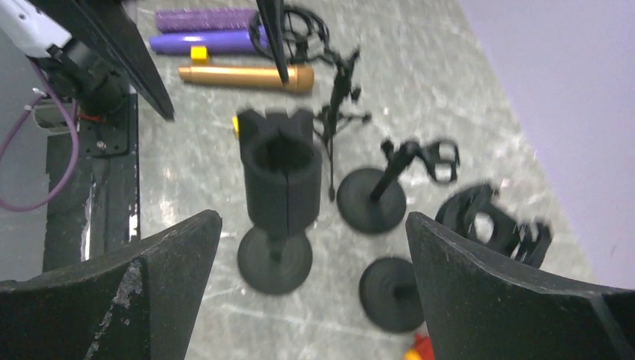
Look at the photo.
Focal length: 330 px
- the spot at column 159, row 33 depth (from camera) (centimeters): 61
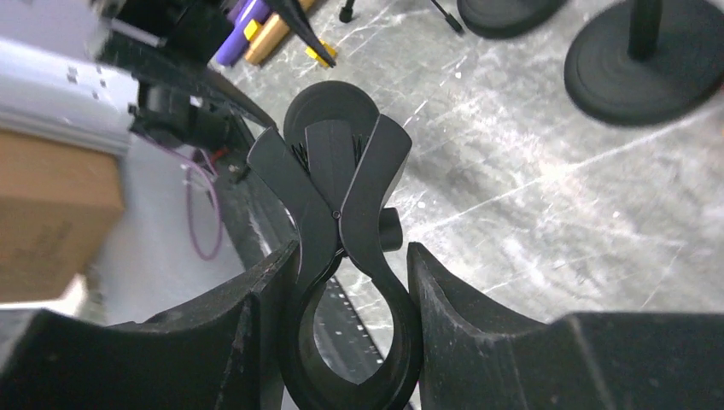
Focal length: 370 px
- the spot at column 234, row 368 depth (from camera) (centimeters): 7
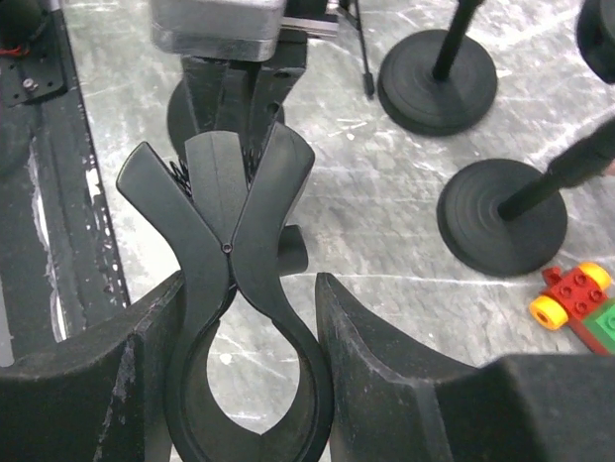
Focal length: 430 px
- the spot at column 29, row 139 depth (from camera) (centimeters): 44
